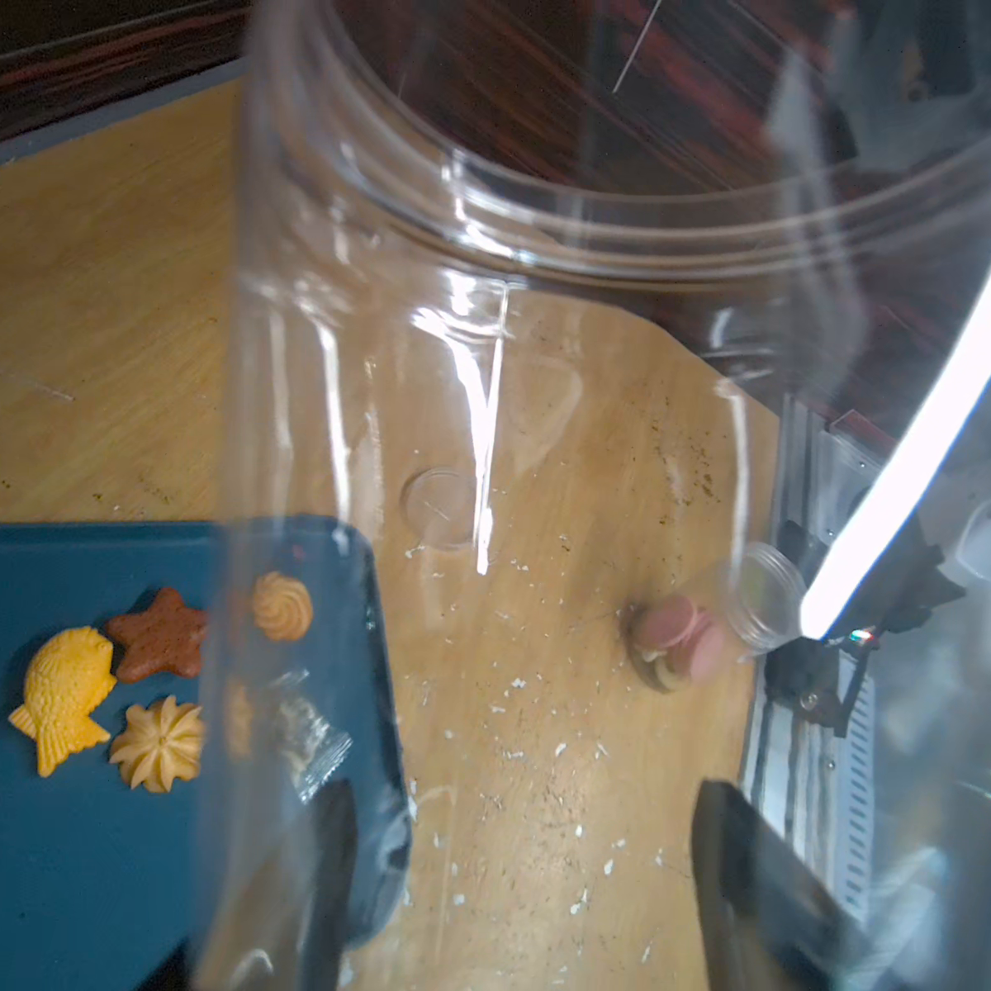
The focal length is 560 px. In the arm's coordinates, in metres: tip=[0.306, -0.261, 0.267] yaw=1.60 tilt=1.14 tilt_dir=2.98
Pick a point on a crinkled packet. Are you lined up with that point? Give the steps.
Crinkled packet: at (312, 745)
Going straight down, the gripper lands at: (316, 896)
Offset right in the image ≈ -0.015 m
Offset up in the image ≈ 0.068 m
Image right, in the arm's axes = (cos(yaw), sin(yaw)) = (cos(1.60), sin(1.60)) = (-0.029, 1.000)
Image up, in the arm's axes = (-sin(yaw), cos(yaw)) = (-1.000, -0.029)
Move = offset right · image right + offset up · image up = -0.015 · (-0.029, 1.000) + 0.068 · (-1.000, -0.029) = (-0.068, -0.017) m
Target = tip + move = (0.306, -0.261) + (-0.068, -0.017) = (0.238, -0.278) m
Length of the move = √((-0.068)² + (-0.017)²) = 0.070 m
Lined up (within 0.02 m)? 0.070 ≥ 0.02, so no
